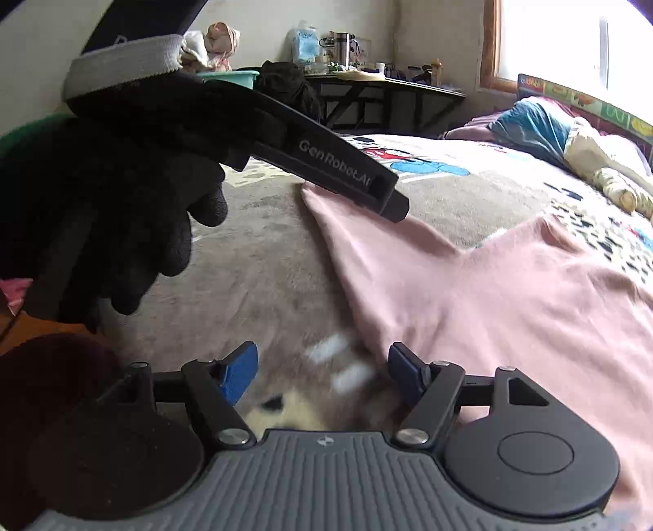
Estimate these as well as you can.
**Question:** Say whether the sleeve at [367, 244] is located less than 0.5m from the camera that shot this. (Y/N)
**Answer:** Y

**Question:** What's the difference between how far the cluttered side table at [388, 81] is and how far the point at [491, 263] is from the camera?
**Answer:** ~0.897m

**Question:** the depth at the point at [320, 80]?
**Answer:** ~1.228m

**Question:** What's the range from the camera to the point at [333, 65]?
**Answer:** ~1.187m

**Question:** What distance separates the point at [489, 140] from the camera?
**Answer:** ~1.093m

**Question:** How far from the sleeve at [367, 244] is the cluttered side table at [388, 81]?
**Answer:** ~1.242m

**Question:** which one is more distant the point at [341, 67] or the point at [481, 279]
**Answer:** The point at [341, 67]

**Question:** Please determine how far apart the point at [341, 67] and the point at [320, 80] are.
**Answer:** ~0.128m

